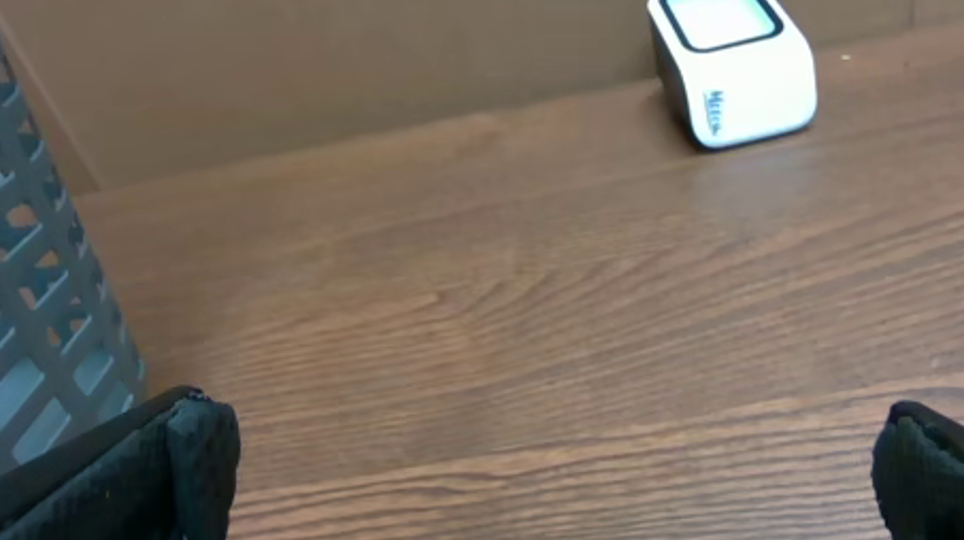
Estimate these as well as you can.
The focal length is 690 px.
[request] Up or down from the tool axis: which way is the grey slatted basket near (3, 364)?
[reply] down
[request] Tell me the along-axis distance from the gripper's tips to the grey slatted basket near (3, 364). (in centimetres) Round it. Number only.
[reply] 12
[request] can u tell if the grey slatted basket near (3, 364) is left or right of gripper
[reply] left
